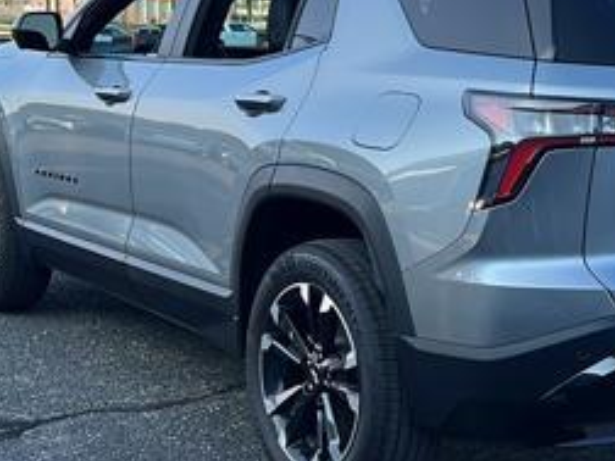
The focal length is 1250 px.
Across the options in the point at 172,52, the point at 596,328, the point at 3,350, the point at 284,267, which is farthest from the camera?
the point at 3,350

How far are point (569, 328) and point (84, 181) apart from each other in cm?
259

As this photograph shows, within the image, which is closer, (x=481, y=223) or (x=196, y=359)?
(x=481, y=223)

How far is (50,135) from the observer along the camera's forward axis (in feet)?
17.5

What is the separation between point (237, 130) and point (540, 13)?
1.22 metres

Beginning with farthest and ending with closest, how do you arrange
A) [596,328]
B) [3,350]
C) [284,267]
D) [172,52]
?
[3,350]
[172,52]
[284,267]
[596,328]

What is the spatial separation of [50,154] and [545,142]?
2.85 m

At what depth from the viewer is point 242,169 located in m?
3.99

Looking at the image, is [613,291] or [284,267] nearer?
[613,291]

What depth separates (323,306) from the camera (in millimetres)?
3717

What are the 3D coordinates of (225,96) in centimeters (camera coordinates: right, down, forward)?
(-27, -44, 413)

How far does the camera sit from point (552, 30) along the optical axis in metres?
3.13

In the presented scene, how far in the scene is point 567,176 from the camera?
3029mm

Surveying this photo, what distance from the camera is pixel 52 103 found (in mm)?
5306

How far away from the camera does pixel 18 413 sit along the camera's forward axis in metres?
4.69

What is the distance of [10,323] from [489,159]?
3495 mm

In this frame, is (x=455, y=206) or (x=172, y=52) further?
(x=172, y=52)

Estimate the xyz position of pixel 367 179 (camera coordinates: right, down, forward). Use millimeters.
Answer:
(164, -141, 3413)

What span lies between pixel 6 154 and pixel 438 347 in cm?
309

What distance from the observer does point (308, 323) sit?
380 centimetres

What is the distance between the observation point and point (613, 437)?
3.21 m

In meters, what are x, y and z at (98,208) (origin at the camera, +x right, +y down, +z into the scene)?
(-0.82, -0.09, 5.00)

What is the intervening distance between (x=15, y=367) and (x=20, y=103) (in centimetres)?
117
